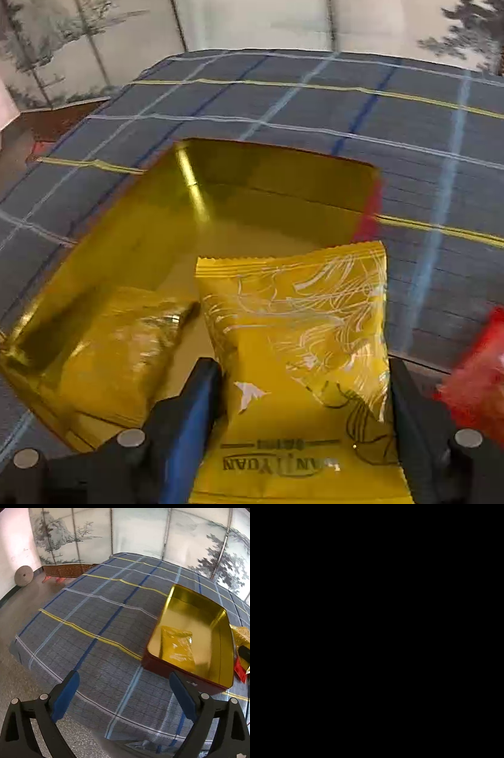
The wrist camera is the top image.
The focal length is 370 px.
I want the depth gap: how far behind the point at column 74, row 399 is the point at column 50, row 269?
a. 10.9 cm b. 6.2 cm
a

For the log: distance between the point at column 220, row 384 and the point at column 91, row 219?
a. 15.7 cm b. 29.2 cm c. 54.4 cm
b

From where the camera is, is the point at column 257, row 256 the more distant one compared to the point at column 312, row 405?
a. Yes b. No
a

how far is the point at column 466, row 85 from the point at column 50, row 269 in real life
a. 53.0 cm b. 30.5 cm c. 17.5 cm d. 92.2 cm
a

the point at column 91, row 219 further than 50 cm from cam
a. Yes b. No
b

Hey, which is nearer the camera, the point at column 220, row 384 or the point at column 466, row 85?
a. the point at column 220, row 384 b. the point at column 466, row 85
a

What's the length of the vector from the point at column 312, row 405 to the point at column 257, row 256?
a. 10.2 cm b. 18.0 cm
b

